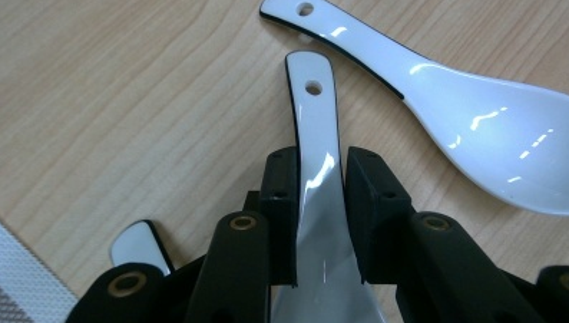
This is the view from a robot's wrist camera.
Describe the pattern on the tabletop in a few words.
Light brown wood grain
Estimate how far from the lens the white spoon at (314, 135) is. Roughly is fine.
around 4 inches
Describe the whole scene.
Glossy white spoons with dark edges lie on a light wooden surface. A black gripper reaches in from the bottom, with its fingers on either side of one spoon's handle. Part of another white, dark-edged item shows at the lower left, near a grey and white textured material in the corner.
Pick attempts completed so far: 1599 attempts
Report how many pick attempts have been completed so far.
So far, 1599 pick attempts have been completed.
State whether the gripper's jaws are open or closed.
The jaws are closed around a handle, held slightly apart by it.
